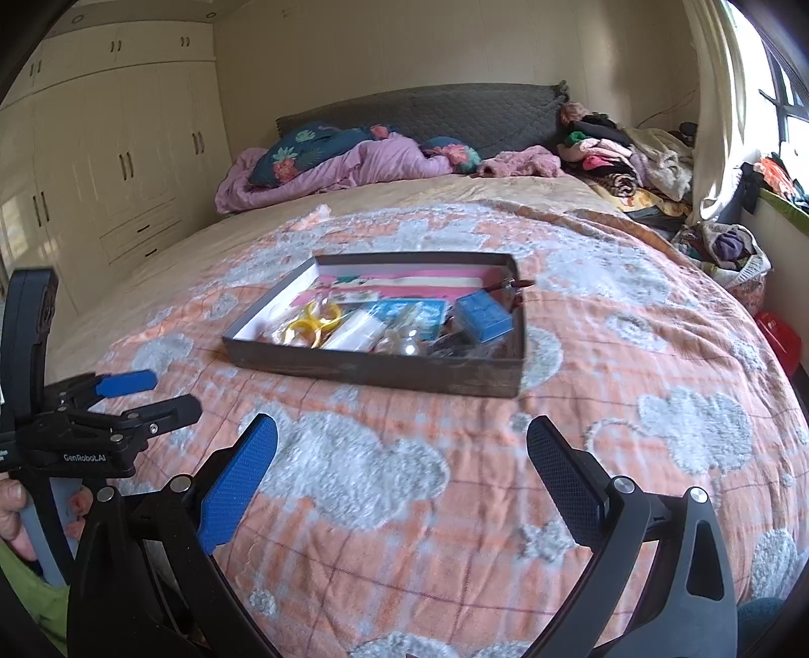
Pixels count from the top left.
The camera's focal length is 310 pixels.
how wide would u say the blue box seen at (479, 314) is
Answer: The physical width of the blue box seen at (479, 314) comes out to 4.5 cm.
Could you figure out which of the blue box seen at (479, 314) and the pink blanket seen at (394, 158) is farther away?
Answer: Out of the blue box seen at (479, 314) and the pink blanket seen at (394, 158), the one further from the camera is the pink blanket.
Could you work out the distance between the pink blanket seen at (394, 158) and the blue box seen at (479, 314)?
Answer: The real-world distance between the pink blanket seen at (394, 158) and the blue box seen at (479, 314) is approximately 143.6 cm.
